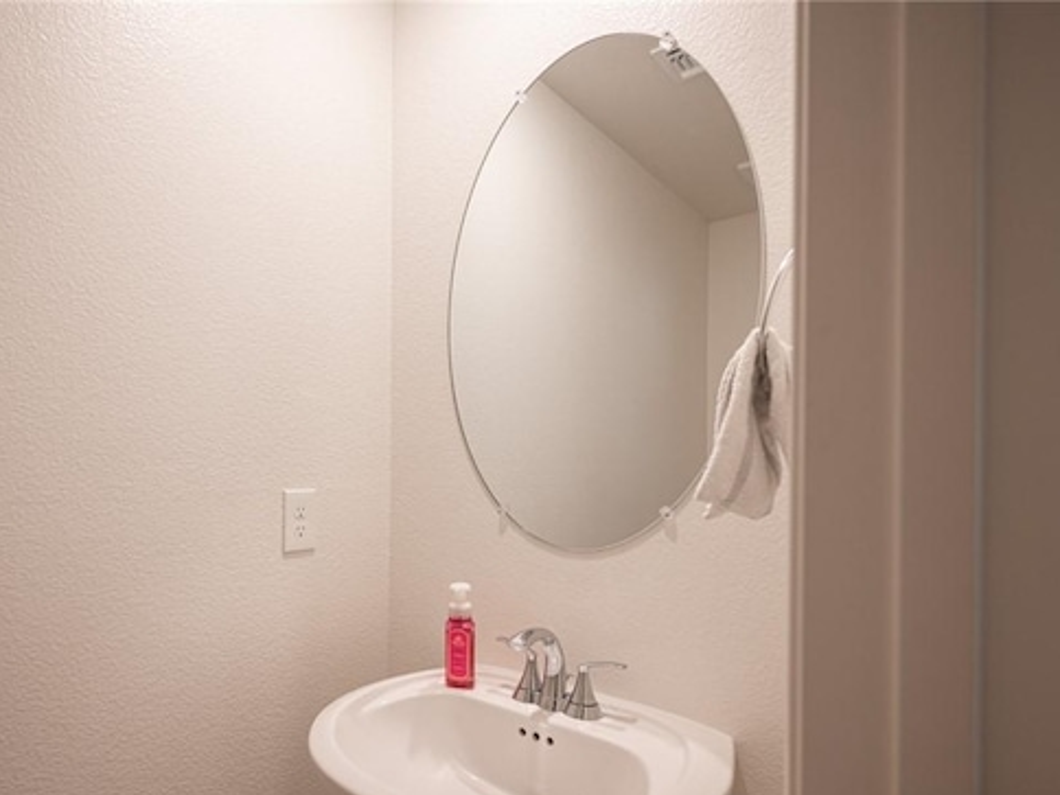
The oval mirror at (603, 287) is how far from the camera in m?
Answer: 1.2 m
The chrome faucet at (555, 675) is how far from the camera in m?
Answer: 1.2 m
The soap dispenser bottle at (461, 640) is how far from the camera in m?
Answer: 1.3 m
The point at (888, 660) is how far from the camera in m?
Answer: 0.5 m
